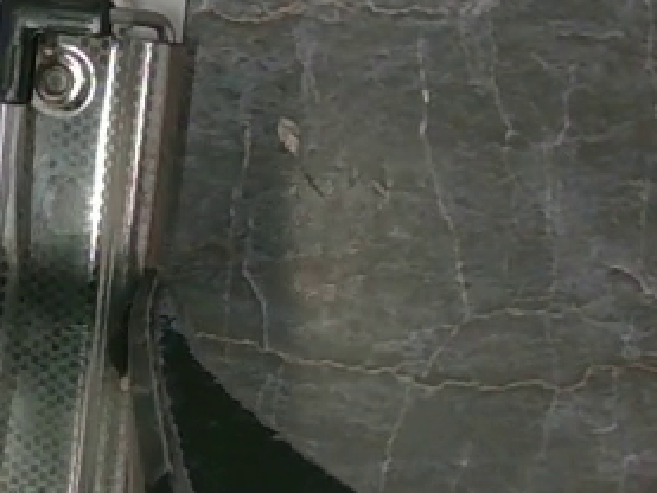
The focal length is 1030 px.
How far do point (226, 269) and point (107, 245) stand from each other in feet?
0.063

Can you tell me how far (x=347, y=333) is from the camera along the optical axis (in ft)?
0.530

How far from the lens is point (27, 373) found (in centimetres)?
15.2

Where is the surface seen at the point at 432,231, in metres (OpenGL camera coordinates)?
(0.014, 0.002, -0.161)

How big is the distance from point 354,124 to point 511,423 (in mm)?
52

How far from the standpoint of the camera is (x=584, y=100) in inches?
6.30

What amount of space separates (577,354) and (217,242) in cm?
5.6

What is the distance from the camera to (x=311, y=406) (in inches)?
6.42

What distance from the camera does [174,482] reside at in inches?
3.09

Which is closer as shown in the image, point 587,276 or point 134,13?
point 134,13

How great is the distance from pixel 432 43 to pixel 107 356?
2.61 inches

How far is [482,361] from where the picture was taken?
0.542 feet

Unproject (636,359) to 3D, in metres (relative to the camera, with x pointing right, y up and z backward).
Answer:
(0.044, -0.016, -0.168)

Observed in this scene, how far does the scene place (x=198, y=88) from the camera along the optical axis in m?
0.152

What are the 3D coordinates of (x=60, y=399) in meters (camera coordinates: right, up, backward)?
(-0.041, -0.024, -0.153)

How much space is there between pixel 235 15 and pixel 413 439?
7.0 cm

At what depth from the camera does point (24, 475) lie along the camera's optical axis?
0.155 meters

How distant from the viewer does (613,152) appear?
0.532 ft

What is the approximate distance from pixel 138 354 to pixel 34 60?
0.172 feet
